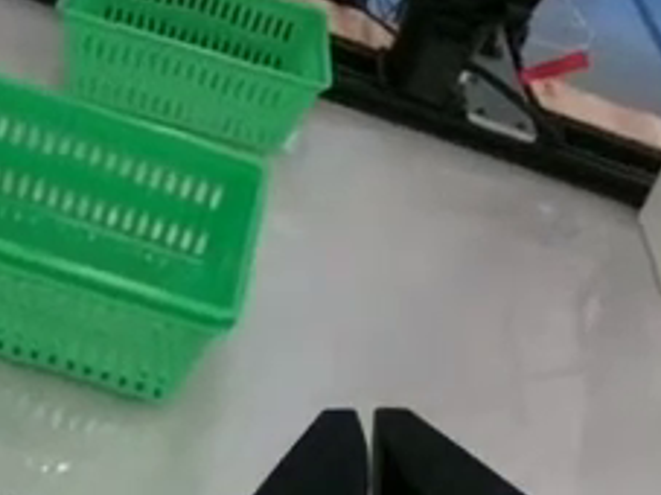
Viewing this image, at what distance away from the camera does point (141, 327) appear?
0.348m

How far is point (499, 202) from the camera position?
61.1 centimetres

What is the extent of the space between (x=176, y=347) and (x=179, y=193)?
0.370 ft

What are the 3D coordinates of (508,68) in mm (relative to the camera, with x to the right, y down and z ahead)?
(119, -119, 650)

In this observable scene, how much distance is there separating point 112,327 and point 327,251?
175mm

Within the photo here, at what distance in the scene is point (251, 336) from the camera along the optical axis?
16.81 inches

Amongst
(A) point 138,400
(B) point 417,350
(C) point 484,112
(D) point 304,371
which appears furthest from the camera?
(C) point 484,112

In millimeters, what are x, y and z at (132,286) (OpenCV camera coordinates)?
(-71, 14, 336)

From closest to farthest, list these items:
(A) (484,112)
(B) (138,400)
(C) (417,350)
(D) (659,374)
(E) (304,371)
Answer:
(B) (138,400) < (E) (304,371) < (C) (417,350) < (D) (659,374) < (A) (484,112)

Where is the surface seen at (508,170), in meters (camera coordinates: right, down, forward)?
(0.121, -0.052, 0.656)

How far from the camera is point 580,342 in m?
0.512

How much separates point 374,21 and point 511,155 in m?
0.188

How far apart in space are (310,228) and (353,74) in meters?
0.185

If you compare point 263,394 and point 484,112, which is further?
point 484,112

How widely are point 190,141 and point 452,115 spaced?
26.6 centimetres

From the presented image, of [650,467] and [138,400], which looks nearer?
[138,400]

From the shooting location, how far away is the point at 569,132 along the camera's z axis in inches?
27.33

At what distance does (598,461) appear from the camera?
1.424 feet

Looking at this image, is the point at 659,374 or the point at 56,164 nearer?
the point at 56,164

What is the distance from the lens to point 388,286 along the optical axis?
0.493m

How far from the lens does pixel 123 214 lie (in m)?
0.448

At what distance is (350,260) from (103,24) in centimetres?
18.1

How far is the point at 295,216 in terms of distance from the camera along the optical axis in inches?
20.48
